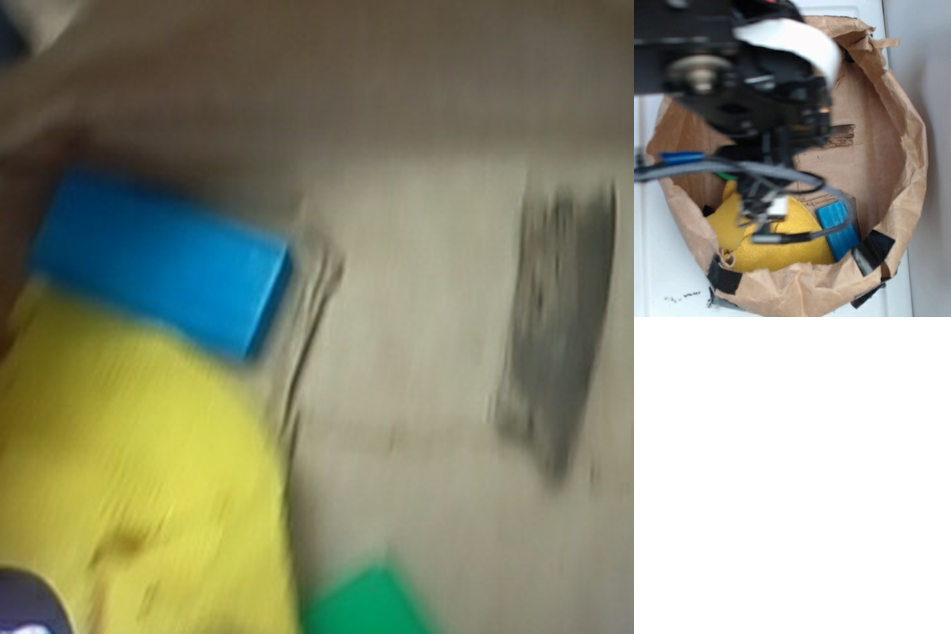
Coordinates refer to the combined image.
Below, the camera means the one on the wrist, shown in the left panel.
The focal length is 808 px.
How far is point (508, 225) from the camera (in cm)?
20.8
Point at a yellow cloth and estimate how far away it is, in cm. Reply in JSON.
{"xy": [120, 501], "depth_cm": 18.6}
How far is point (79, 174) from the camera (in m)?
0.20
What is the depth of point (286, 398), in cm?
20.5
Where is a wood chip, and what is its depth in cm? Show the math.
Location: (561, 322)
Endpoints: (535, 465), (573, 194)
Size in pixels = sqrt((573 - 535)^2 + (465 - 194)^2) = 274 px
True size ≈ 6.7 cm
Depth = focal length * true size / size in pixels = 808 * 6.7 / 274 = 19.8 cm
